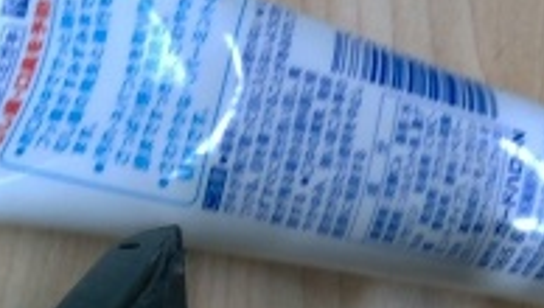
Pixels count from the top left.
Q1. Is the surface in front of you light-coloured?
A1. Yes, it is light-coloured.

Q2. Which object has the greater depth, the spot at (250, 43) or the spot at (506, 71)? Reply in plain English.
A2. Checking the spot at (250, 43) against the spot at (506, 71), the farther from the camera turns out to be the spot at (506, 71).

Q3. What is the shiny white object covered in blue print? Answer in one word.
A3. Tube

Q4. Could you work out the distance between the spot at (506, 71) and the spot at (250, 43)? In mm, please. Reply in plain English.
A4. Taking depth into account, the spot at (506, 71) and the spot at (250, 43) are 76 millimetres apart.

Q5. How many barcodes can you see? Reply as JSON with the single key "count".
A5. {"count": 1}

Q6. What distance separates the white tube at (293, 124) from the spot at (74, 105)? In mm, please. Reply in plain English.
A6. The distance from the white tube at (293, 124) to the spot at (74, 105) is 37 millimetres.

